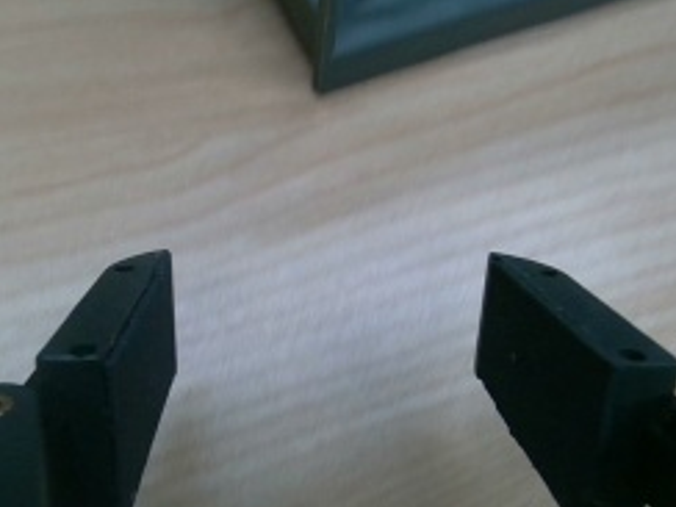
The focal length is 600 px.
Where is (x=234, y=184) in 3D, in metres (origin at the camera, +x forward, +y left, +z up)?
(0.146, 0.026, 0.017)

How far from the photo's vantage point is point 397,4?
0.165 meters

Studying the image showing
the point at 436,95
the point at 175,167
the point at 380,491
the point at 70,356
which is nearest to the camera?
the point at 70,356

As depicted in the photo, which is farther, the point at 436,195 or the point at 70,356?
the point at 436,195

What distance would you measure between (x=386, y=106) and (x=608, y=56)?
71 millimetres

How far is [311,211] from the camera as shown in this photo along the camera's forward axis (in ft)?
0.476

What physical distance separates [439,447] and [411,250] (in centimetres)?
4.5

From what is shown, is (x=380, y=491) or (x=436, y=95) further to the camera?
(x=436, y=95)

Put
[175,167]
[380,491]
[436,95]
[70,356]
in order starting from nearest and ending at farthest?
[70,356] → [380,491] → [175,167] → [436,95]

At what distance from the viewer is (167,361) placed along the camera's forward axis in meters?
0.098

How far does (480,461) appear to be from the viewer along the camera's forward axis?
4.74 inches

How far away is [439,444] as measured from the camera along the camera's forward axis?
0.397 ft

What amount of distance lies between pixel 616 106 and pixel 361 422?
117 millimetres

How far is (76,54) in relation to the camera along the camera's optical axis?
16.2 cm

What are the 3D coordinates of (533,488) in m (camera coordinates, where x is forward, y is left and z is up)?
(0.119, -0.037, -0.045)

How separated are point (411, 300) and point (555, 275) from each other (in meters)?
0.046

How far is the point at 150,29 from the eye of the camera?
0.559 ft

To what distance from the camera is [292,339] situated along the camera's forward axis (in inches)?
5.04

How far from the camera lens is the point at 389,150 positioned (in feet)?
0.518

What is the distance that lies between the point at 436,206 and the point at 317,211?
2.9 centimetres

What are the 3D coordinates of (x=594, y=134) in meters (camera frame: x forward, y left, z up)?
(0.169, -0.068, 0.032)

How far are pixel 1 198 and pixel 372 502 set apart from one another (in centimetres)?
10.8
